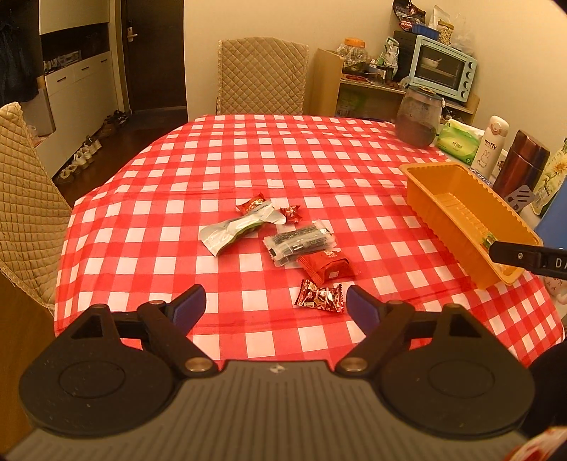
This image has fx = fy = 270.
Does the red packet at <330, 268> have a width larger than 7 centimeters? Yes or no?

No.

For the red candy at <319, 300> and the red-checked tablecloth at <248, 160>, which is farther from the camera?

The red-checked tablecloth.

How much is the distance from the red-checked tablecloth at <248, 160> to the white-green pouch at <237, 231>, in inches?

I get 8.7 inches.

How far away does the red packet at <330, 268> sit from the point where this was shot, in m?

0.299 meters.

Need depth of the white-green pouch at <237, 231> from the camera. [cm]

It's roughly 33.1 centimeters from the lens.

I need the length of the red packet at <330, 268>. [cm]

Approximately 5.6 centimeters.

